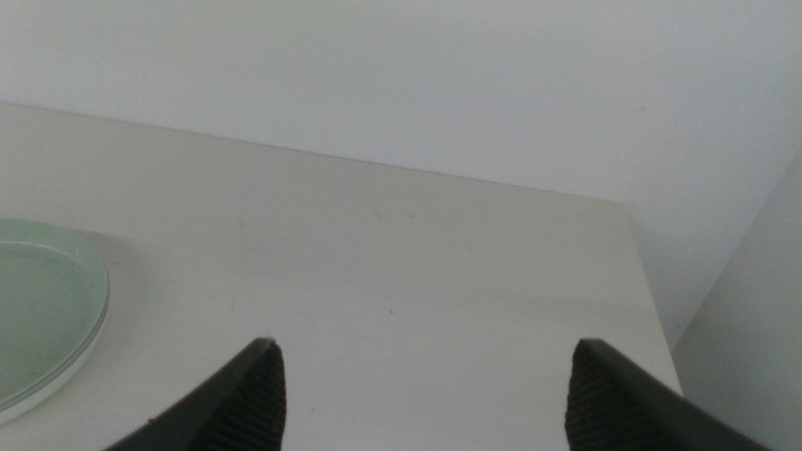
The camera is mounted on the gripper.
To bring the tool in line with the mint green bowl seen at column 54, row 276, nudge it left.
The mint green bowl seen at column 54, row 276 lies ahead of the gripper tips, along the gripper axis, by 30.6 centimetres.
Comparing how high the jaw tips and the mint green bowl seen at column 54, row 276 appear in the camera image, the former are lower.
